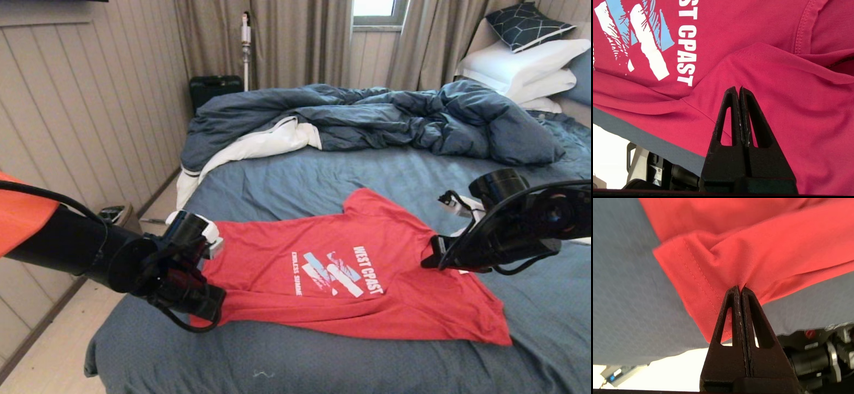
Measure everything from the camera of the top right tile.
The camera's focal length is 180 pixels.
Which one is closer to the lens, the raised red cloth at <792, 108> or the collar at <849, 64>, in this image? The collar sits closer.
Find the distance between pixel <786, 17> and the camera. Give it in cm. Somewhere near 17 centimeters.
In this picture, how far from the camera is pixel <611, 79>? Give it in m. Somewhere near 0.26 meters.
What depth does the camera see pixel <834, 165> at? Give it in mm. Estimated at 172 millimeters.
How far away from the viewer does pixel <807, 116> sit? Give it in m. Its depth is about 0.18 meters.
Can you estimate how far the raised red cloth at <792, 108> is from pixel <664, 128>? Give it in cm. Close to 17 centimeters.
